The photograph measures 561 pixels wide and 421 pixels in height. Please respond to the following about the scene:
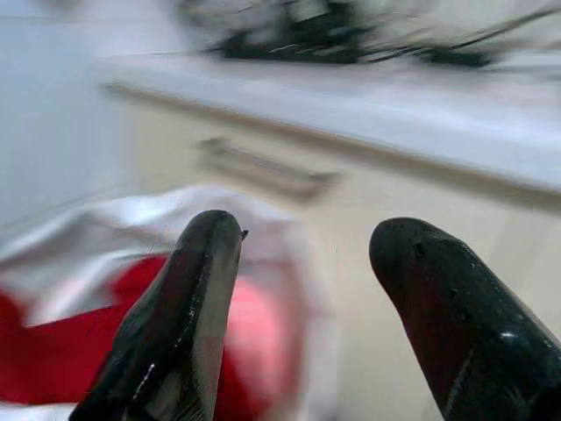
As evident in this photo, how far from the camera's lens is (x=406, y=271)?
8.4 centimetres

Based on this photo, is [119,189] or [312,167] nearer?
[312,167]

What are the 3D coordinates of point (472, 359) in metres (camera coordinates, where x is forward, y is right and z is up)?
(0.061, 0.033, -0.027)

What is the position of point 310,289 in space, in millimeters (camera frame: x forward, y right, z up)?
(362, 31, -85)

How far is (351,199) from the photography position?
40.2 centimetres

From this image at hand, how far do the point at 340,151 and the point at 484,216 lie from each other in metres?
0.153

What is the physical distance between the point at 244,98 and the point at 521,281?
0.350 meters

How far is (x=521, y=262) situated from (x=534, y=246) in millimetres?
19

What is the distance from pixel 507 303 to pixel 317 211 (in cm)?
37.6

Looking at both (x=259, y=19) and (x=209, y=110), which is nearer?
(x=209, y=110)

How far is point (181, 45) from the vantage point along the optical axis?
0.777 m

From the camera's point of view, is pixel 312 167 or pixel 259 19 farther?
pixel 259 19

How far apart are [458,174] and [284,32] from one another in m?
0.612

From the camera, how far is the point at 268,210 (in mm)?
472

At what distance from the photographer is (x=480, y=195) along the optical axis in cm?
31.3

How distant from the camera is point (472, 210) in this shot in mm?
323

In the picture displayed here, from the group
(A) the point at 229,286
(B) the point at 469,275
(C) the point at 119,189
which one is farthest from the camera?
(C) the point at 119,189

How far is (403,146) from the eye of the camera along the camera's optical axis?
33.8 centimetres

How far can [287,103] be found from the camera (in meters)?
0.403

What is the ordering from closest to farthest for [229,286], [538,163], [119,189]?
[229,286] → [538,163] → [119,189]

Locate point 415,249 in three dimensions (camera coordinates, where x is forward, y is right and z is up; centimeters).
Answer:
(8.0, 3.0, -1.0)

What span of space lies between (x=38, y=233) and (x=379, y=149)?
423mm

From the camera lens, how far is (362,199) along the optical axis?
39.3cm
